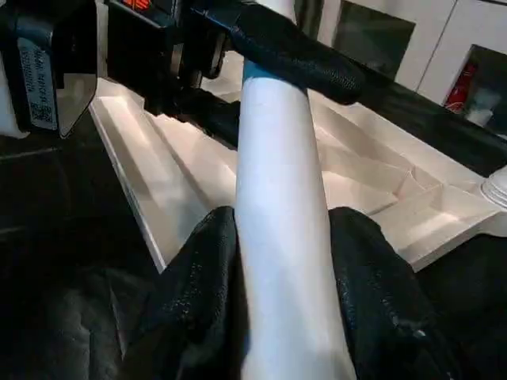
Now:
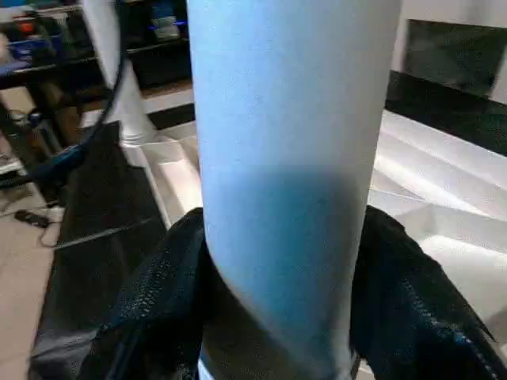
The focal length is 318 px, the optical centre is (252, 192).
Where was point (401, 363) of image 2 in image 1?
on the gripper
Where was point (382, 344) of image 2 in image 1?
on the gripper
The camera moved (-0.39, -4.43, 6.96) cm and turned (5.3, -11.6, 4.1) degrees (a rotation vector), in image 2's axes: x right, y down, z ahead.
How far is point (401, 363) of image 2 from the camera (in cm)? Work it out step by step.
Same point in image 1: it moves with the camera, so can't triangulate
Estimated depth ≈ 6.8 cm
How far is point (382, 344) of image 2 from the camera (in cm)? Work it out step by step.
Same point in image 1: it moves with the camera, so can't triangulate
Estimated depth ≈ 7.5 cm
